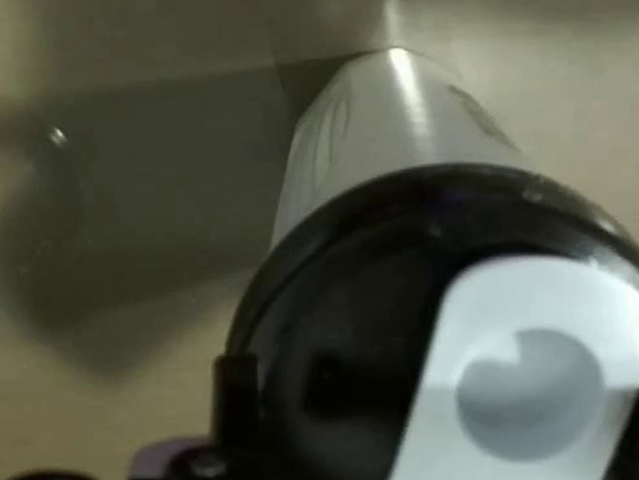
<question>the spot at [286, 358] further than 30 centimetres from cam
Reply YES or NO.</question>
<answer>NO</answer>
